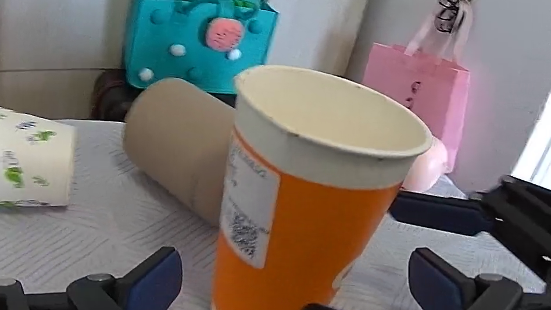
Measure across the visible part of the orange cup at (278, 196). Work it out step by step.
Real size ≈ 13.3 cm
Edges: (211, 300), (353, 82)
Size in pixels = √((353 - 211)² + (300 - 82)²) = 260 px
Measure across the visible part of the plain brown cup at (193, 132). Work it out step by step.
Real size ≈ 7.3 cm
Edges: (161, 186), (215, 98)
Size in pixels = √((215 - 161)² + (186 - 98)²) = 103 px
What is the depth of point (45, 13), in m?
0.798
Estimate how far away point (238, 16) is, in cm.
83.5
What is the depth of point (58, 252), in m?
0.229
